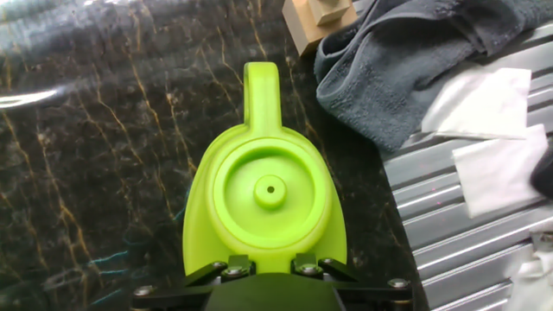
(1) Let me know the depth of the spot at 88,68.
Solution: 44.3 centimeters
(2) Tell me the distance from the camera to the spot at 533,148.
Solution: 50.3 centimeters
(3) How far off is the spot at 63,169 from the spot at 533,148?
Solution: 57.2 centimeters
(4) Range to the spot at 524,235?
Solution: 50.2 centimeters
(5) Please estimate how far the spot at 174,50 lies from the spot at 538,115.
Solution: 46.6 centimeters
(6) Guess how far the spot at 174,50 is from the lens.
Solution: 45.4 centimeters
